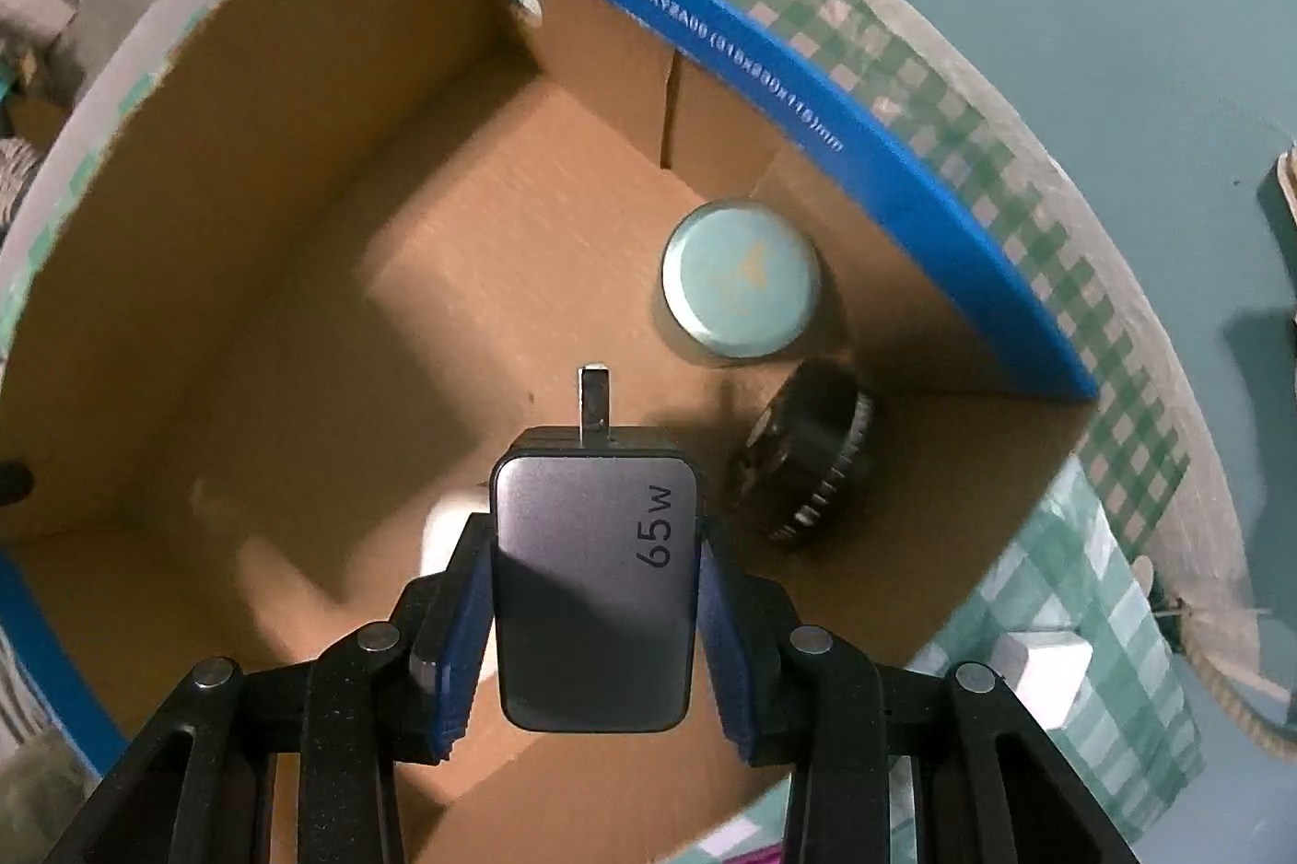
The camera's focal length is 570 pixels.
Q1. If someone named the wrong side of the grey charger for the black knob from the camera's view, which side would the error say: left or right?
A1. Left.

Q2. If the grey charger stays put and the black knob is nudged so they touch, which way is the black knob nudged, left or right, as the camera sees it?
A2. Left.

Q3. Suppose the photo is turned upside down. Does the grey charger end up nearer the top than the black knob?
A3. Yes.

